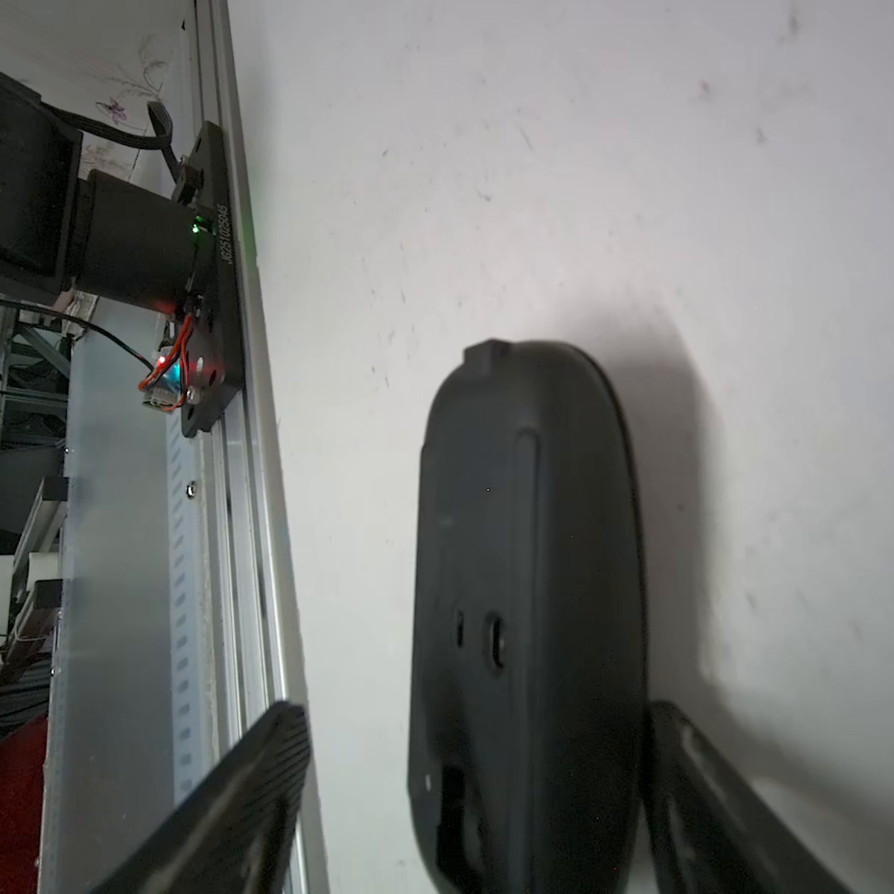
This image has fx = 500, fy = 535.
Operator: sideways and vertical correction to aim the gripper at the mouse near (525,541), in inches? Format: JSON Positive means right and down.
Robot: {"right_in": 0.4, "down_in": -1.4}
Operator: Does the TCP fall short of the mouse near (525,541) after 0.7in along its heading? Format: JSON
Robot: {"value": false}
